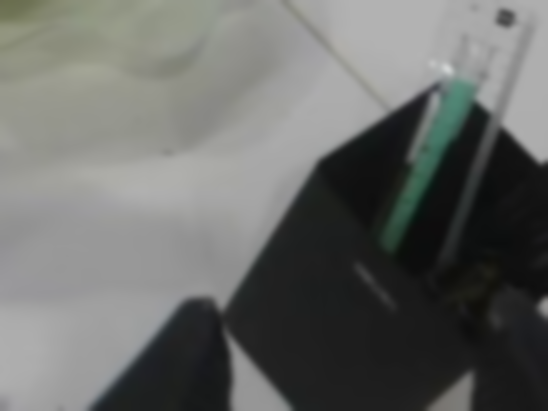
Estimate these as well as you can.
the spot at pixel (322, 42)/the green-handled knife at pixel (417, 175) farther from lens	spot at pixel (322, 42)
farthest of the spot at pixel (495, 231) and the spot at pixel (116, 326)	spot at pixel (116, 326)
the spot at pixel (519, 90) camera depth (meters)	0.496
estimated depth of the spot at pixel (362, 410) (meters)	0.329
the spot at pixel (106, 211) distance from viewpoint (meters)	0.384
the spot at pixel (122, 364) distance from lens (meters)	0.353
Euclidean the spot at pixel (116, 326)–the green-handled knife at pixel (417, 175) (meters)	0.121
